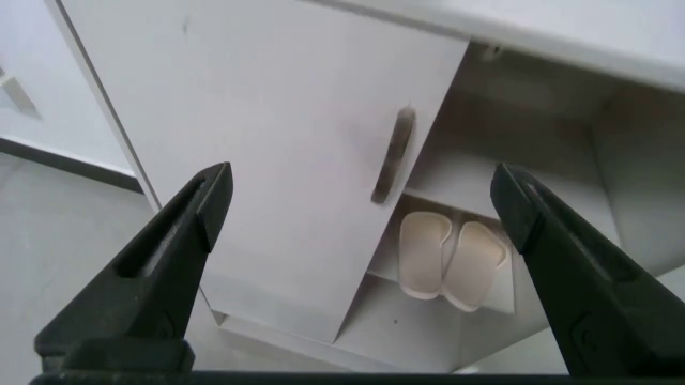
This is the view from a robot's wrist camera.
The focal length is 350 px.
Range to the spot at pixel (31, 17)? (Unit: centimeters) Roughly is fine. Reply in plain English.
Answer: I'd estimate 50 centimetres.
Is the spot at pixel (90, 221) at less than 120 centimetres from the camera? True or false?
Answer: True.
Does the spot at pixel (45, 234) lie farther from the camera than the spot at pixel (408, 348)? True or false?
Answer: True.
What distance is the spot at pixel (362, 326) from the camera at? (Unit: centimeters) Roughly is fine. Reply in plain English.
Answer: The spot at pixel (362, 326) sits about 70 centimetres away.
